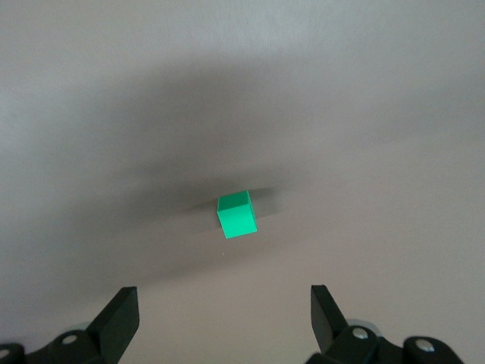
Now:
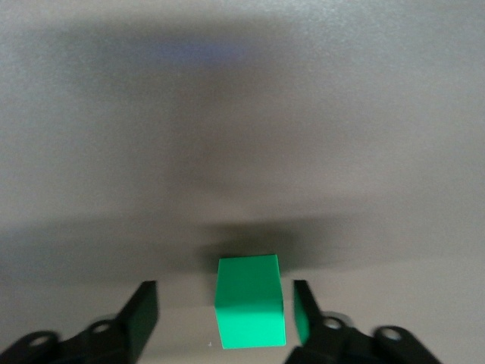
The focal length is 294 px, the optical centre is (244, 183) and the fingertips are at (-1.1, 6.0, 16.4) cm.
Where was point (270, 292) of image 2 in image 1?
[243, 202]
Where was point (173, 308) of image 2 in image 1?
[194, 234]
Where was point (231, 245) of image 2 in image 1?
[222, 189]
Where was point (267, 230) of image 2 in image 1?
[242, 178]
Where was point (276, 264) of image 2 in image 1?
[248, 194]
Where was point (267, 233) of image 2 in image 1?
[242, 179]
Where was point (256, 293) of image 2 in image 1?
[236, 204]
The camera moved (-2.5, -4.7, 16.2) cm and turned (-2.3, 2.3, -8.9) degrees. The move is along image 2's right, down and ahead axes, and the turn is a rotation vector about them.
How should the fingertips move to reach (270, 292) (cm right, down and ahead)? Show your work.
In image 1: (243, 202)
Lens distortion: small
Without the rotation = (243, 202) rotated by (2.3, -2.3, 8.9) degrees = (229, 189)
Shift in y = 189 − 292 = -103 px
Pixels from centre = 189 − 183 = 6 px
Depth = (focal length × move down − pixels from centre × move ahead) ÷ shift = (294 × (-4.7) − 6 × 16.2) ÷ (-103) = (-1381.8 − 97.2) ÷ (-103) = -1479 ÷ (-103) = 14.4 cm
Right of the camera = (x − centre x) × depth ÷ focal length = (270 − 244) × 14.4 ÷ 294 = 1.3 cm
Down from the camera = (y − centre y) × depth ÷ focal length = (292 − 183) × 14.4 ÷ 294 = 5.3 cm
From the fingertips = (right, down, depth) − fingertips = (1.3, 5.3, 14.4) − (-1.1, 6.0, 16.4) = (2.4, -0.7, -2.0) cm
Between the fingers? maybe
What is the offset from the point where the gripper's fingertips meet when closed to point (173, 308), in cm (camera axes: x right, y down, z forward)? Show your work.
In image 1: (194, 234)
Lens distortion: small
Without the rotation = (194, 234) rotated by (2.3, -2.3, 8.9) degrees = (176, 213)
Shift in y = 213 − 308 = -95 px
Pixels from centre = 213 − 183 = 30 px
Depth = (focal length × move down − pixels from centre × move ahead) ÷ shift = (294 × (-4.7) − 30 × 16.2) ÷ (-95) = (-1381.8 − 486) ÷ (-95) = -1867.8 ÷ (-95) = 19.7 cm
Right of the camera = (x − centre x) × depth ÷ focal length = (173 − 244) × 19.7 ÷ 294 = -4.8 cm
Down from the camera = (y − centre y) × depth ÷ focal length = (308 − 183) × 19.7 ÷ 294 = 8.4 cm
From the fingertips = (right, down, depth) − fingertips = (-4.8, 8.4, 19.7) − (-1.1, 6.0, 16.4) = (-3.7, 2.4, 3.3) cm
Between the fingers? no
